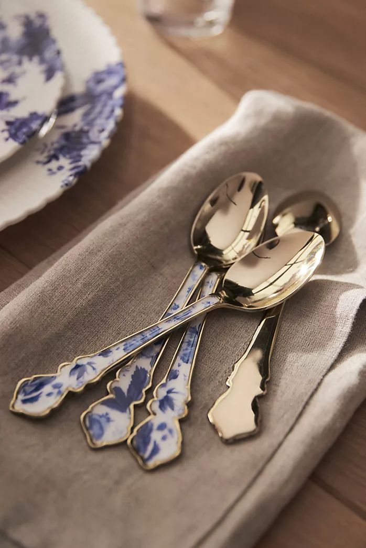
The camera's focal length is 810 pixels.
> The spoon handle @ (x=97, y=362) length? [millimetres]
99 mm
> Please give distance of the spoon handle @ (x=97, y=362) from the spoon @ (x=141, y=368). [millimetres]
19 mm
